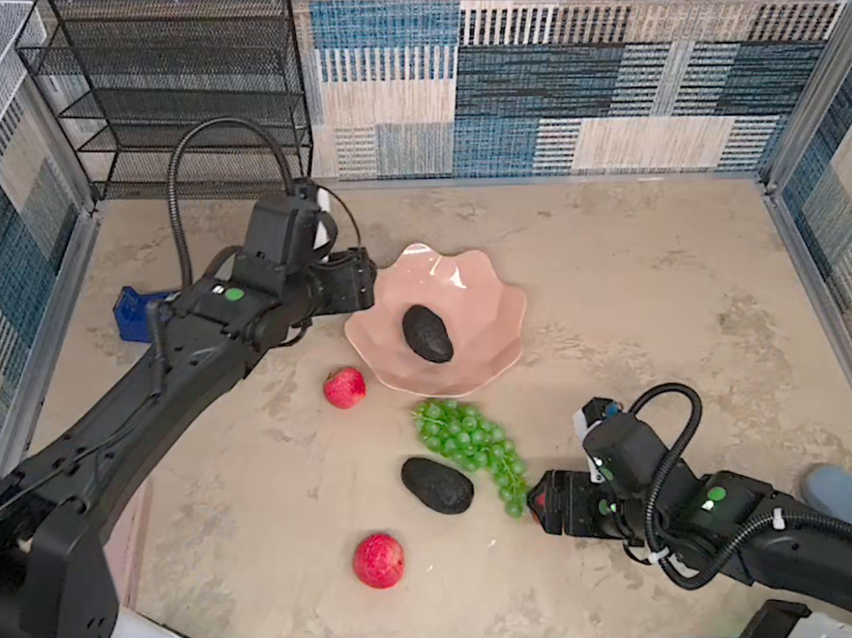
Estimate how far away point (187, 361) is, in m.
0.540
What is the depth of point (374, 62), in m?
1.097
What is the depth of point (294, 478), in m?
0.919
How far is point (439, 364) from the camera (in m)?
0.982
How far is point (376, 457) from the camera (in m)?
0.931
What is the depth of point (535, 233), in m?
1.178
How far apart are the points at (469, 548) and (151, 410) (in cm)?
50.0
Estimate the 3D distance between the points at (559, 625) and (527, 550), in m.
0.085
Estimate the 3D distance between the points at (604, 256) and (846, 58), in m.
0.453
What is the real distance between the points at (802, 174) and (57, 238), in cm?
124.2
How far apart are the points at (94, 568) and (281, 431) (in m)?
0.513
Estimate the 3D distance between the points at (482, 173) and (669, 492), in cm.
72.1
